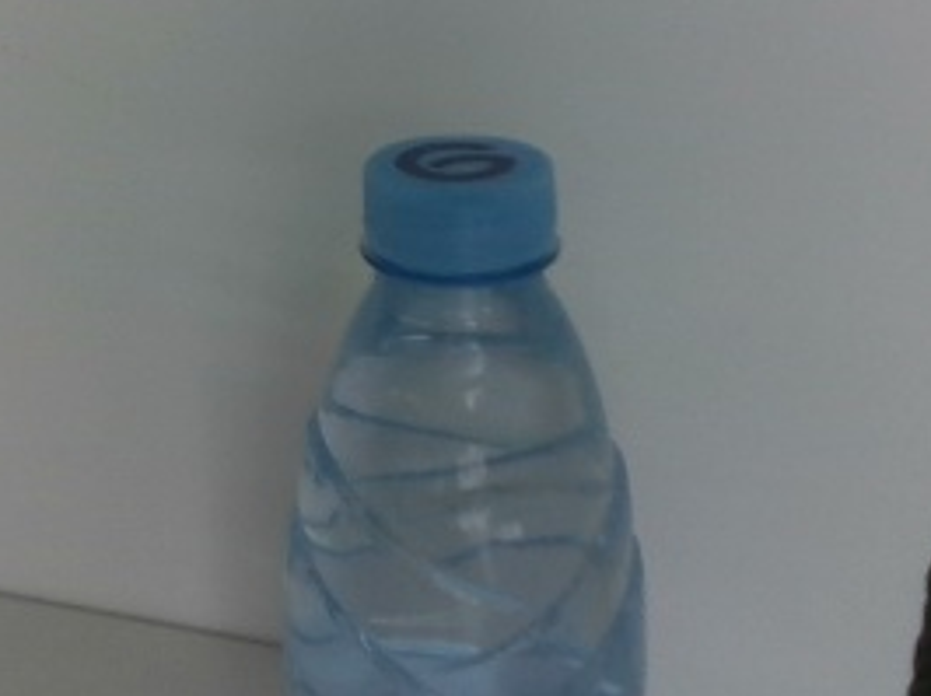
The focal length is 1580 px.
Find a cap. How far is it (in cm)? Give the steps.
Location: (456, 190)
Endpoints: (365, 209), (554, 209)
Apparent span = 554 - 365 = 189 px
Real span ≈ 3.5 cm
Distance from the camera = focal length · real span / apparent span = 1580 · 3.5 / 189 = 29.3 cm
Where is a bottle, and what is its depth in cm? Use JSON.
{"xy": [467, 634], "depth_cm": 27.0}
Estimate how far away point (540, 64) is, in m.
0.326
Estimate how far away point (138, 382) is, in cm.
38.4
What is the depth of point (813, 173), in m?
0.318
